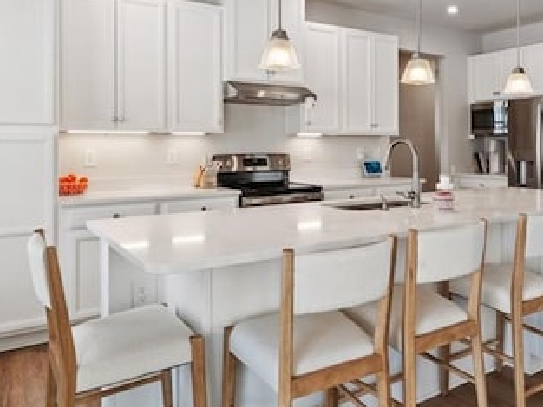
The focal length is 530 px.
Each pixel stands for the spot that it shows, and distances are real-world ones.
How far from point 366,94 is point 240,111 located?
4.11 feet

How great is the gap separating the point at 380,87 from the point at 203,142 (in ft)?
5.95

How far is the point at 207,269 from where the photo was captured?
5.74ft

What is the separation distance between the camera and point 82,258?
353 cm

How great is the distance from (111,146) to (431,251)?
2969 mm

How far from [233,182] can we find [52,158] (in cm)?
144

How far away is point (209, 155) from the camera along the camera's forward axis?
4.49 metres

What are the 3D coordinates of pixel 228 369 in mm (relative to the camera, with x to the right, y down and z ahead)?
(-136, 564, 1934)

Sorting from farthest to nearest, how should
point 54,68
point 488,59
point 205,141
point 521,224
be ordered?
point 488,59 > point 205,141 > point 54,68 > point 521,224

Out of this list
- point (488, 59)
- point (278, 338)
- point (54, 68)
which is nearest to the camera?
point (278, 338)

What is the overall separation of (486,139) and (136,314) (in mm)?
4776

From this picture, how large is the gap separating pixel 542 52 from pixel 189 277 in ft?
15.2

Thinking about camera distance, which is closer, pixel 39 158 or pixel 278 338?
pixel 278 338

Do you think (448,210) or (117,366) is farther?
(448,210)

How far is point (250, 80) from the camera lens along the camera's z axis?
4.23 metres

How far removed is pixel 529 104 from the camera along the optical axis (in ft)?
16.4

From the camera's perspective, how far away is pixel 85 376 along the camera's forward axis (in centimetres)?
170

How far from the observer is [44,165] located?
3.38 metres

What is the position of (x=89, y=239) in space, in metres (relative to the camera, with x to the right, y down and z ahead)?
(-1.12, 0.21, 3.53)

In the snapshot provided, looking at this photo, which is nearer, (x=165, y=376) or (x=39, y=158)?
(x=165, y=376)

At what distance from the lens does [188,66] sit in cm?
405

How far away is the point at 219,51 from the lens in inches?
162

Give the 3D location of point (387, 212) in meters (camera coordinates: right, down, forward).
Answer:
(0.58, 0.04, 2.59)
